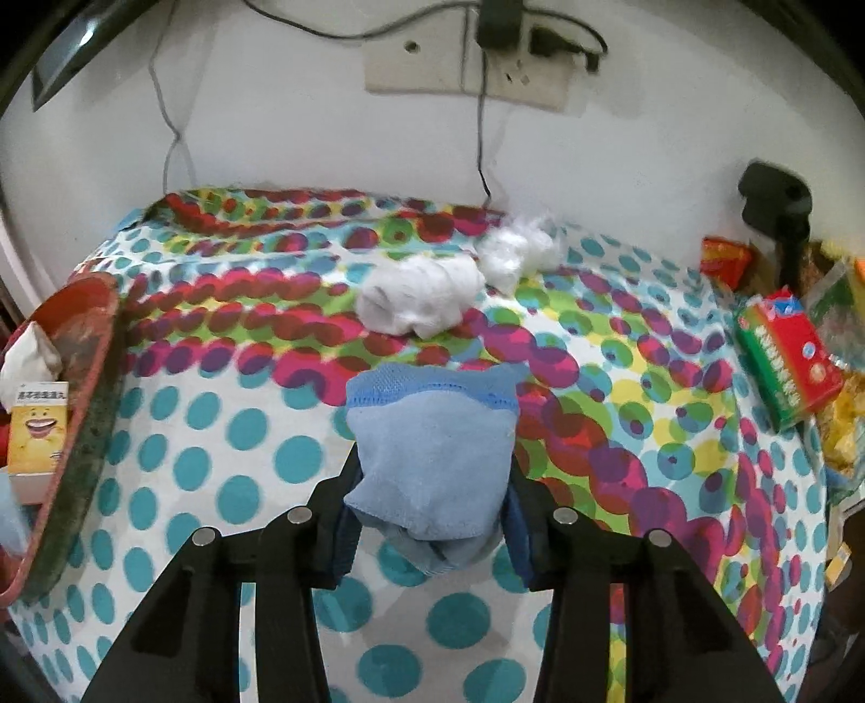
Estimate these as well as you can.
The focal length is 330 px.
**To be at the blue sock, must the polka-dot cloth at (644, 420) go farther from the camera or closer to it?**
closer

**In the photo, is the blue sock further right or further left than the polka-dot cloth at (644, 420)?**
left

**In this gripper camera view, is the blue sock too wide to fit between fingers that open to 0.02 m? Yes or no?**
yes

